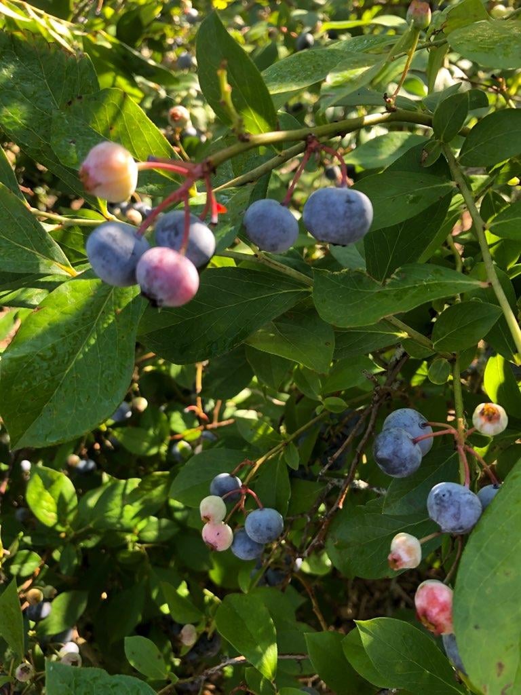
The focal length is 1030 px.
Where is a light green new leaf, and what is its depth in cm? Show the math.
Pixel: (249, 631)
Edge pixels: (228, 595), (274, 676)
Span in the image = √((274 − 228)² + (676 − 595)²) = 93 px
Real span ≈ 3.0 cm
Distance = focal length × real span ÷ span in the image = 1030 × 3.0 ÷ 93 = 33.2 cm
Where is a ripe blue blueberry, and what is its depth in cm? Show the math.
Pixel: (338, 215)
Edge pixels: (302, 214), (372, 216)
Span in the image = √((372 − 302)² + (216 − 214)²) = 70 px
Real span ≈ 1.6 cm
Distance = focal length × real span ÷ span in the image = 1030 × 1.6 ÷ 70 = 23.5 cm
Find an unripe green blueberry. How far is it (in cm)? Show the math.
Pixel: (109, 172)
Edge pixels: (92, 147), (126, 199)
Span in the image = √((126 − 92)² + (199 − 147)²) = 62 px
Real span ≈ 1.3 cm
Distance = focal length × real span ÷ span in the image = 1030 × 1.3 ÷ 62 = 21.6 cm
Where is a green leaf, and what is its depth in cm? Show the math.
Pixel: (385, 297)
Edge pixels: (315, 303), (479, 281)
Span in the image = √((479 − 315)² + (303 − 281)²) = 165 px
Real span ≈ 4.1 cm
Distance = focal length × real span ÷ span in the image = 1030 × 4.1 ÷ 165 = 25.6 cm
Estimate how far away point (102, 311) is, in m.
0.257
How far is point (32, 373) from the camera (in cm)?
24.9
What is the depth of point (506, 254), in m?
0.332
